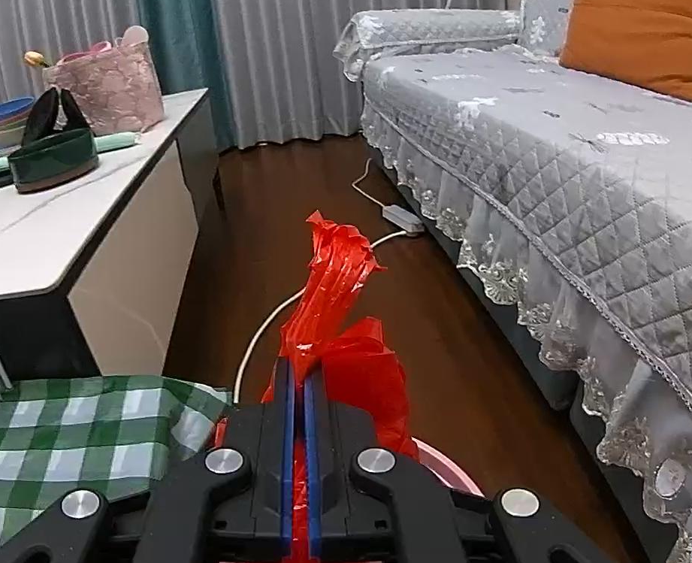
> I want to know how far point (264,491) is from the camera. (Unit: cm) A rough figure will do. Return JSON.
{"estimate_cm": 8}
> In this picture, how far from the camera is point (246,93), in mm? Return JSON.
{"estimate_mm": 2002}
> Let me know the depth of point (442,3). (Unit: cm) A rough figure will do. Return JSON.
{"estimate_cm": 190}
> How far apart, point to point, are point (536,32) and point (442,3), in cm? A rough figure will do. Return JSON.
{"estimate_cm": 69}
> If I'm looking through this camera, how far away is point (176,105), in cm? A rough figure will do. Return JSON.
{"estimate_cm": 104}
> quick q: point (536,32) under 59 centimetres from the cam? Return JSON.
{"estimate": false}
